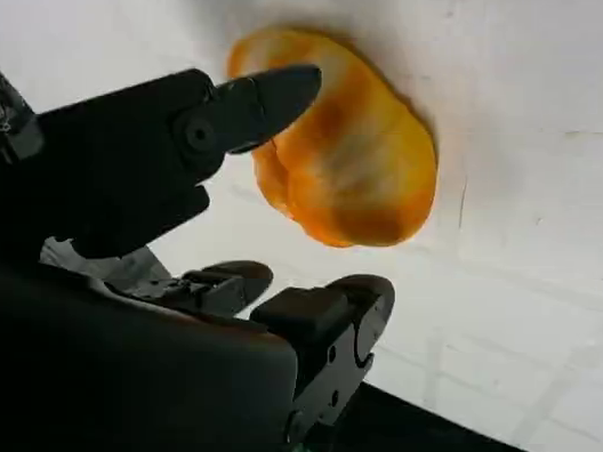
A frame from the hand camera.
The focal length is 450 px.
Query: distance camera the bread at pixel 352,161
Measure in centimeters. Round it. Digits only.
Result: 17
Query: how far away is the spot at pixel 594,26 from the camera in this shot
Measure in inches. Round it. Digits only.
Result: 5
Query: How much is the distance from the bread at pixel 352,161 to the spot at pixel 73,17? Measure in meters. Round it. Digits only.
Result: 0.23
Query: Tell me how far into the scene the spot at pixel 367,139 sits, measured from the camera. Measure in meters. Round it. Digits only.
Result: 0.17
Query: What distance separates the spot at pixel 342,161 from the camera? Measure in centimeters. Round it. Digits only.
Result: 17
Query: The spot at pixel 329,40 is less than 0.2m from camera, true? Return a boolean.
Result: True
